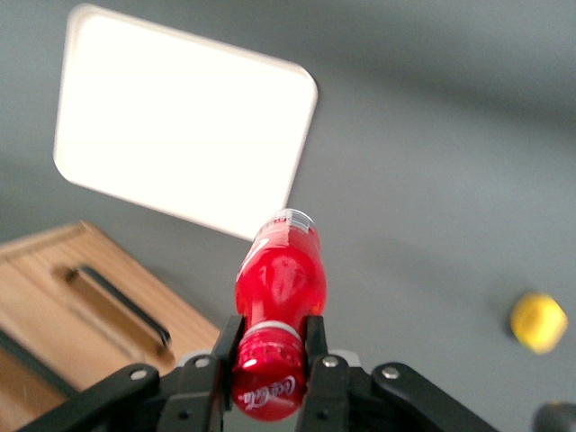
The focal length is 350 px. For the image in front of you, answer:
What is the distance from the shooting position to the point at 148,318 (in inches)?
17.62

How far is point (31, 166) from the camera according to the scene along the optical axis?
1.868 feet

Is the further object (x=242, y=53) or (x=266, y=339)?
(x=242, y=53)

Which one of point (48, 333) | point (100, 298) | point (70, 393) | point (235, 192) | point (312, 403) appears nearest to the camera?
point (312, 403)

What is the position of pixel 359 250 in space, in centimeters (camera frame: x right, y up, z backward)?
(10.5, -5.3, -54.3)

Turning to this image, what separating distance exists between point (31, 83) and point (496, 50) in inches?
27.25

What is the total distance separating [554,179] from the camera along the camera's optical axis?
1.619 ft

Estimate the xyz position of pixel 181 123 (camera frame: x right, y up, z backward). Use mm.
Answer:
(-170, 143, -531)

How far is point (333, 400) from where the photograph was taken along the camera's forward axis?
0.274ft

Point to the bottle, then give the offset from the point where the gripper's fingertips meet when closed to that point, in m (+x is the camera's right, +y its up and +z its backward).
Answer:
(280, 274), offset (0.005, 0.028, 0.003)

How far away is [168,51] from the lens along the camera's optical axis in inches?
20.15

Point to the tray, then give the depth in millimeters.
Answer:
(180,117), 530 millimeters

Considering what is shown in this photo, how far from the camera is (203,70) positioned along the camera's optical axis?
51.2cm

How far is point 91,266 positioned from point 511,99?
0.624 m

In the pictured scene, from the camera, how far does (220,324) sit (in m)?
0.592

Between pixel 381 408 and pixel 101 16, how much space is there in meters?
0.625

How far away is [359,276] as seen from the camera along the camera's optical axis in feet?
1.809

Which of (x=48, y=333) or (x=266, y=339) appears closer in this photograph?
(x=266, y=339)

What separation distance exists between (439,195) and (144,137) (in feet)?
1.513
